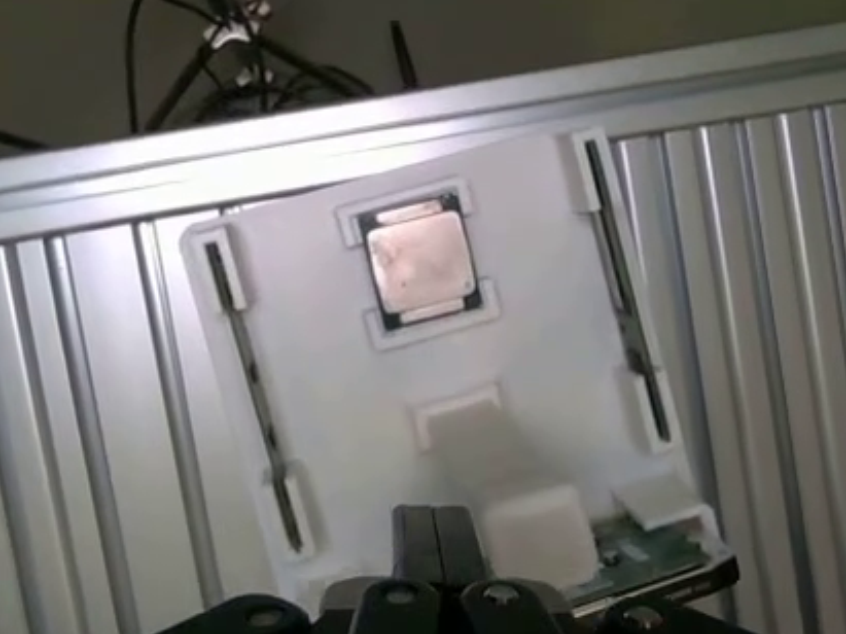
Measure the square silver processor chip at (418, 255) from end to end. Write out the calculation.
Actual span ≈ 4.9 cm
Edge pixels: (406, 205), (434, 315)
Apparent span = √((434 - 406)² + (315 - 205)²) = 114 px
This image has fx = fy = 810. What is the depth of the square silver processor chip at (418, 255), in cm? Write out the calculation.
Distance = focal length × actual span / apparent span = 810 × 4.9 / 114 = 34.8 cm
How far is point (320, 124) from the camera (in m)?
0.364
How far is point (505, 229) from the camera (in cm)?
36.1
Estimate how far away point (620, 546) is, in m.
0.329
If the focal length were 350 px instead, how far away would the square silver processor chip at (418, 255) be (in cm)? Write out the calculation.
Distance = focal length × actual span / apparent span = 350 × 4.9 / 114 = 15.0 cm
